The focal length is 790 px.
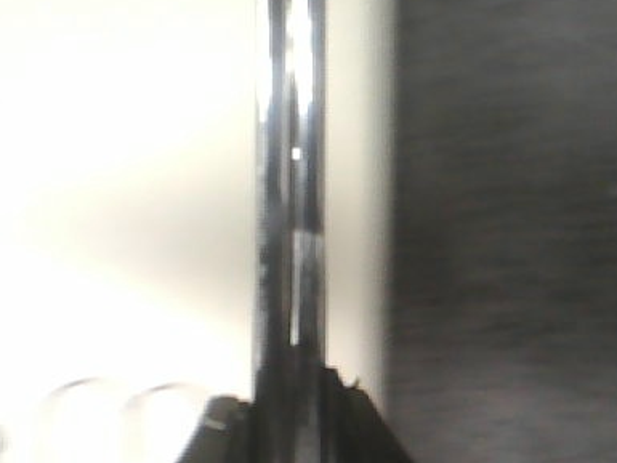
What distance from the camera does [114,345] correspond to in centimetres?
20.5

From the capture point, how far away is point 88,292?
8.02 inches

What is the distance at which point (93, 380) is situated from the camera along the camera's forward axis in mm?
206

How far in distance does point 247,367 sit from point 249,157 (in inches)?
2.15

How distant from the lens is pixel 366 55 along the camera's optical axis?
0.19 metres

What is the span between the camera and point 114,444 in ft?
0.68

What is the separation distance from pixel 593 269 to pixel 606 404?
0.115 ft

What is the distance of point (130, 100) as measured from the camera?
19.8cm

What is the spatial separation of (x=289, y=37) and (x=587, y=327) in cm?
12.4

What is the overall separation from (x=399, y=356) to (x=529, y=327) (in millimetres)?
34

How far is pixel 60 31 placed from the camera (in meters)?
0.20

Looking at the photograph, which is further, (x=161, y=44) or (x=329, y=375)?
(x=161, y=44)

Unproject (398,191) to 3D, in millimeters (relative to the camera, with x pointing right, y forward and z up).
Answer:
(23, 200, 10)

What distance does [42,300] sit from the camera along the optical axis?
20.4 cm

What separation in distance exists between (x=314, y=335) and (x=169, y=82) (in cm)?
10.2

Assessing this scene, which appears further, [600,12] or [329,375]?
[600,12]

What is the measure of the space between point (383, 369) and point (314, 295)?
3.64 inches

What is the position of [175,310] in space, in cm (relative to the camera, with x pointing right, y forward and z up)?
(-3.5, 20.4, -2.0)

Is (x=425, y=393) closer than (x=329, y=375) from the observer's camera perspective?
No

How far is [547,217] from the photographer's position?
200 mm

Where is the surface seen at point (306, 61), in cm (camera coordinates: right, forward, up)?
(0.0, 19.4, 4.2)
